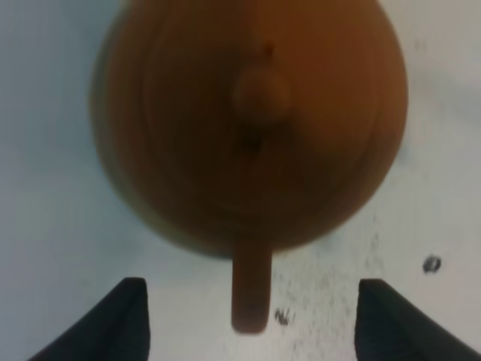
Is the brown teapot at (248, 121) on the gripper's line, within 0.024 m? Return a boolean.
False
